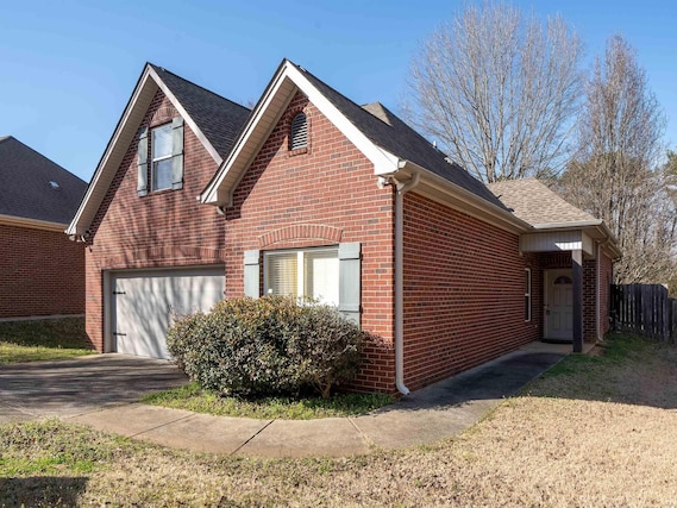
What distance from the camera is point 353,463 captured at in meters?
4.54

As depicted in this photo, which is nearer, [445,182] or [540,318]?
[445,182]

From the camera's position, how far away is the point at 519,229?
12.1 metres

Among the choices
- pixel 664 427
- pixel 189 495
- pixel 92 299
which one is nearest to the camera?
pixel 189 495

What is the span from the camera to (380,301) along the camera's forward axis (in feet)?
22.6

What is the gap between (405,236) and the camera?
7126 millimetres

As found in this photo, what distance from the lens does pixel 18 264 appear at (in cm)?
1438

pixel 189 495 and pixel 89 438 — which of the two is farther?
pixel 89 438

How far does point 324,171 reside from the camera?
770 centimetres

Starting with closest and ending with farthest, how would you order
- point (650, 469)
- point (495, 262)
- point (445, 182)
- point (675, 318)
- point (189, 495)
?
point (189, 495) < point (650, 469) < point (445, 182) < point (495, 262) < point (675, 318)

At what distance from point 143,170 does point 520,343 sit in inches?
435

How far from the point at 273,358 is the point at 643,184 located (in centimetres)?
2368

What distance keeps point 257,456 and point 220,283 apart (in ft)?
20.2

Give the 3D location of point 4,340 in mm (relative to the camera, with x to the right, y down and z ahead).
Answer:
(-9354, 2429, 12804)

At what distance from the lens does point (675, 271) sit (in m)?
23.7

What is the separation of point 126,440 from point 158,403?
1.75m

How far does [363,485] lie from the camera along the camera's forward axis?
4061 millimetres

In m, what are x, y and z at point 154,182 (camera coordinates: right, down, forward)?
(-4.66, -1.80, 11.65)

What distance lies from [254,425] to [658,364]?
11.4 metres

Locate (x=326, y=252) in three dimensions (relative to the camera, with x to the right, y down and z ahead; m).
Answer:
(-0.20, -0.02, 7.81)

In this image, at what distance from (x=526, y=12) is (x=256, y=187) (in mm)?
22288

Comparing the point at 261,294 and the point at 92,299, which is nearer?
the point at 261,294

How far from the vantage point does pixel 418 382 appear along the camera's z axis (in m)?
7.41
